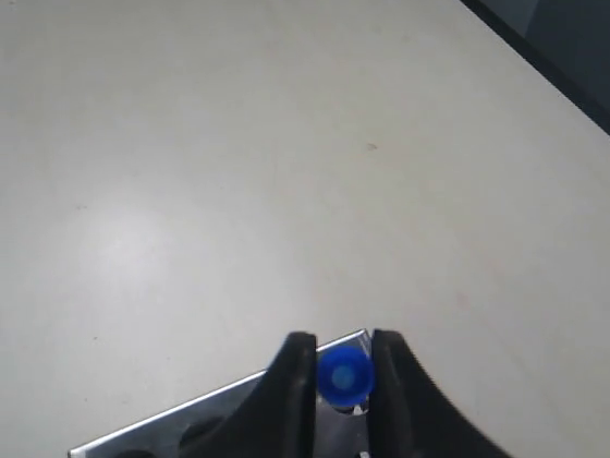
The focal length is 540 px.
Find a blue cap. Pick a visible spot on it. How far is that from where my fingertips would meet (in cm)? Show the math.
Where the fingertips would meet: at (344, 369), depth ≈ 12.0 cm
Blue cap: at (344, 369), depth ≈ 11.4 cm
Forward = object depth - fingertip depth = 11.4 - 12.0 = -0.6 cm
Right of the fingertips ≈ 0.0 cm
Down from the fingertips ≈ -0.2 cm
Straight-line distance = √(forward² + right² + down²) = √((-0.6)² + 0.0² + (-0.2)²) = 0.6 cm
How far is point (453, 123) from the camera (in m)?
0.448
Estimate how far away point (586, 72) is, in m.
0.844
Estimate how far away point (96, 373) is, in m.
0.280
